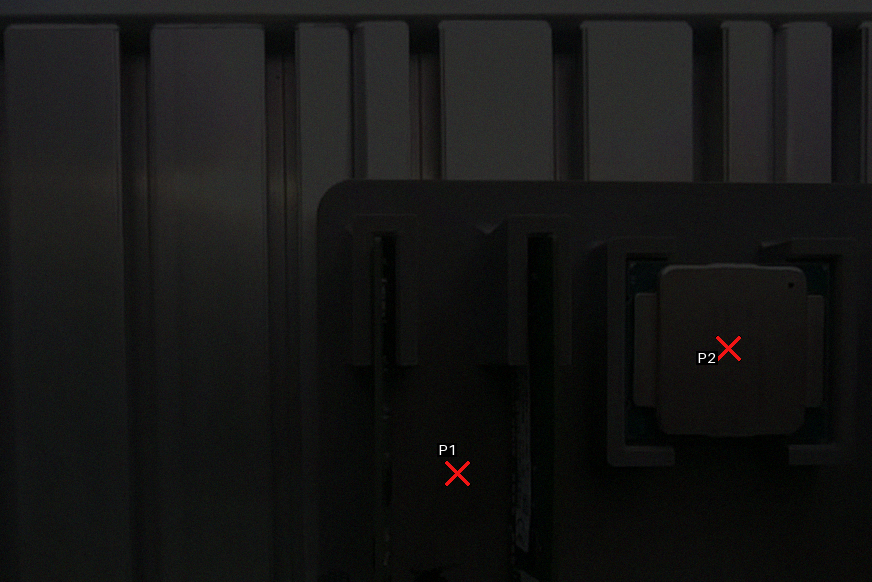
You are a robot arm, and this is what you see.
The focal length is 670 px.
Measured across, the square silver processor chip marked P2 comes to 0.038 m.
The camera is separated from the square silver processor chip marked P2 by 0.166 m.
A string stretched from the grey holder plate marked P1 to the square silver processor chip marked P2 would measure 0.075 m.
